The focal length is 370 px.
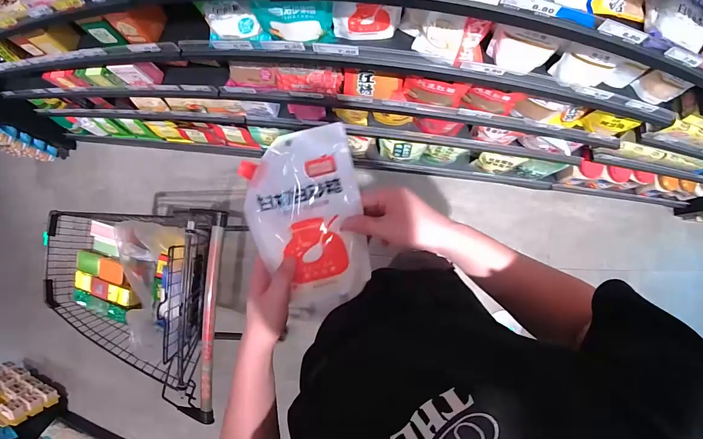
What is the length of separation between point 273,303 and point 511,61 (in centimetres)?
62.3

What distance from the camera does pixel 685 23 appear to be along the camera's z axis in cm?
35.3

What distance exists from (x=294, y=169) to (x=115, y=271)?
93.1cm

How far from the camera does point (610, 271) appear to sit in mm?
1284

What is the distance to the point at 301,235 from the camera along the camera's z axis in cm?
46.6

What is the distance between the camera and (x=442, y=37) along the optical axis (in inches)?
24.33

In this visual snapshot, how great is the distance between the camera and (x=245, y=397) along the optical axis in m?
0.43

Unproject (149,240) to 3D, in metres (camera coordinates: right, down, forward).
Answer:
(-0.550, 0.065, 0.907)

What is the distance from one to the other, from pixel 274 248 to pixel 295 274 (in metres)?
0.04

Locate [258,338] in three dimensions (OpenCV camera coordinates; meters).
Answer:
(-0.116, 0.148, 0.437)

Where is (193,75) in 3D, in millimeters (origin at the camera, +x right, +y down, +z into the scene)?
(-473, -411, 966)

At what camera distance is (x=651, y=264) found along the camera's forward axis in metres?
1.22

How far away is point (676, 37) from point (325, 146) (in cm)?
60.2

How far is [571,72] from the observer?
0.62m

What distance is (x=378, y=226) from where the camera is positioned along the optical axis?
18.13 inches

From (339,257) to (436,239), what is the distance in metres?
0.13

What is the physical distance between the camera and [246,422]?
413mm
